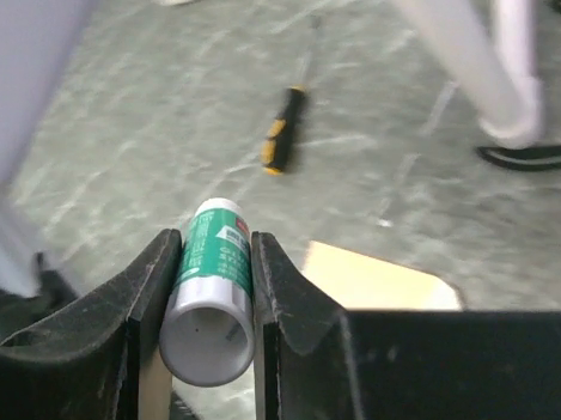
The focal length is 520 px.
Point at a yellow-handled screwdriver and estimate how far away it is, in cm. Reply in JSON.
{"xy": [276, 150], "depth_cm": 48.0}
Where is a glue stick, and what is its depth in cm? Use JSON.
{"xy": [206, 334], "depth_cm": 10.8}
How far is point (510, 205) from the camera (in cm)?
38.2
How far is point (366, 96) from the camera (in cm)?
46.4
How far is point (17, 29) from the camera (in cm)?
68.9
